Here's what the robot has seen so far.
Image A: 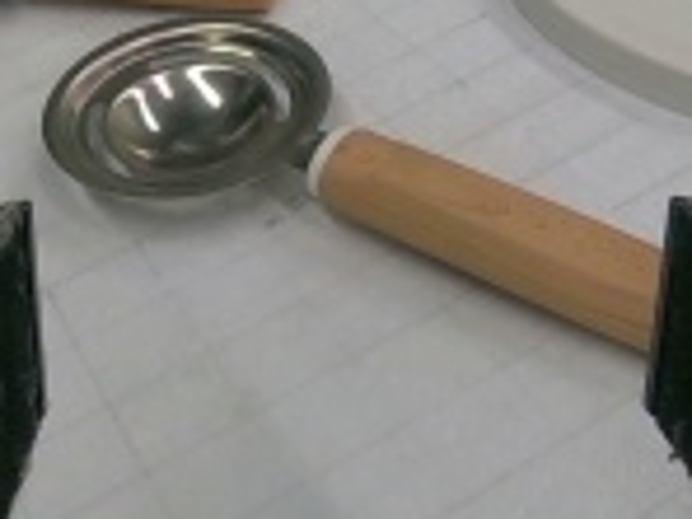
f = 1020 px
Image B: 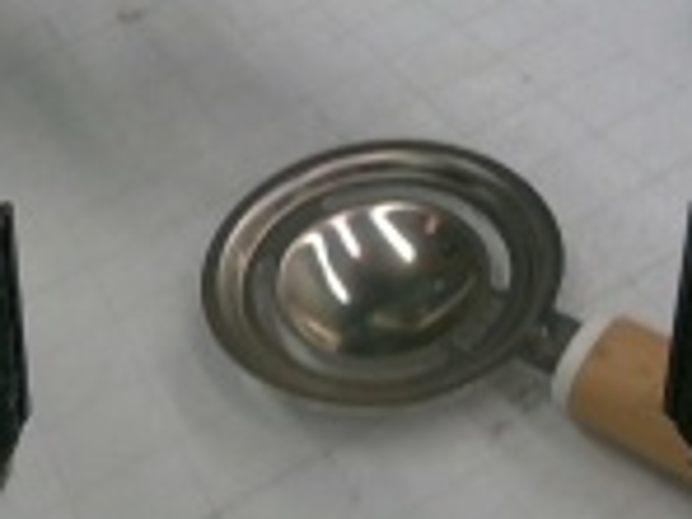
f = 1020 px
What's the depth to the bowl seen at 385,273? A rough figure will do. About 211 millimeters.
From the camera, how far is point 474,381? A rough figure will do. Estimated at 187 millimeters.
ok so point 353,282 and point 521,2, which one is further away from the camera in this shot Point 521,2 is more distant.
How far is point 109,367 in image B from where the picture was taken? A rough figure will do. 221 millimeters or so.
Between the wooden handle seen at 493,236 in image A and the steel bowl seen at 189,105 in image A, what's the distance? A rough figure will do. About 92 millimeters.
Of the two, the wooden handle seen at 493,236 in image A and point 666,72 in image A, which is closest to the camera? The wooden handle seen at 493,236 in image A is nearer.
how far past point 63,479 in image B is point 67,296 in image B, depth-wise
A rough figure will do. By about 35 millimeters.
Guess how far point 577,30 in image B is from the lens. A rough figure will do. Maybe 271 millimeters.
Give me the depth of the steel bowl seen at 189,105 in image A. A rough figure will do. It's 258 millimeters away.
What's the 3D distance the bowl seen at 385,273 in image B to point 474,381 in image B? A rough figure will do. I get 35 millimeters.
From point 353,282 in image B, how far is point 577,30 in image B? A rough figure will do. Somewhere around 106 millimeters.
